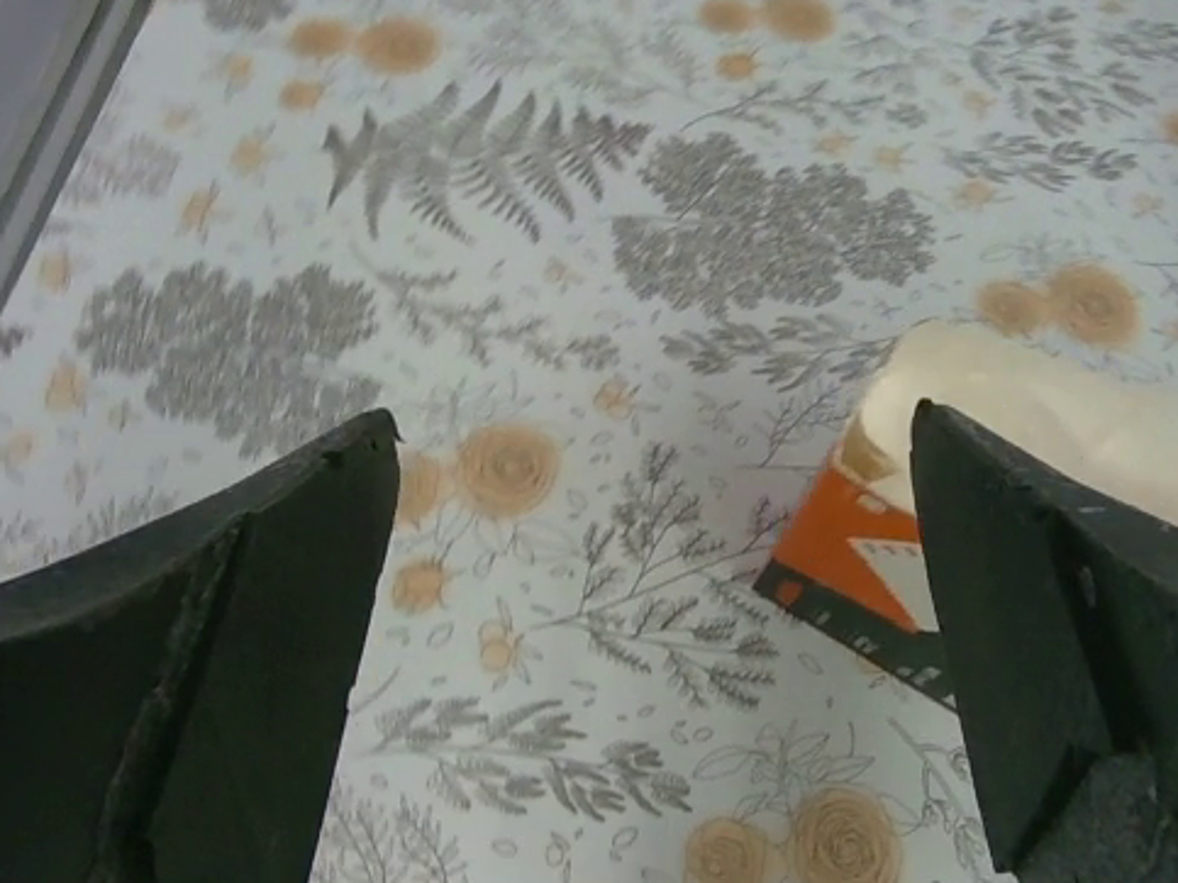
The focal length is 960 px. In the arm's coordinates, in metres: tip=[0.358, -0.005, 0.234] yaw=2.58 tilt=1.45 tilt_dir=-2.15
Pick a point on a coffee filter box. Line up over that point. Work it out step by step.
Coffee filter box: pixel (849, 571)
Where the gripper would land: (601, 715)
Gap right in the picture ≈ 0.075 m
Gap up in the picture ≈ 0.032 m
Picture right, in the arm's axes = (cos(yaw), sin(yaw)) = (cos(2.58), sin(2.58)) = (-0.846, 0.533)
Picture up, in the arm's axes = (-sin(yaw), cos(yaw)) = (-0.533, -0.846)
Move = gap right * picture right + gap up * picture up = 0.075 * (-0.846, 0.533) + 0.032 * (-0.533, -0.846) = (-0.081, 0.013) m
Goal = tip + move = (0.358, -0.005) + (-0.081, 0.013) = (0.277, 0.008) m
Distance to move = sqrt((-0.081)^2 + 0.013^2) = 0.082 m
Already lined up (within 0.02 m)? 0.082 >= 0.02, so no
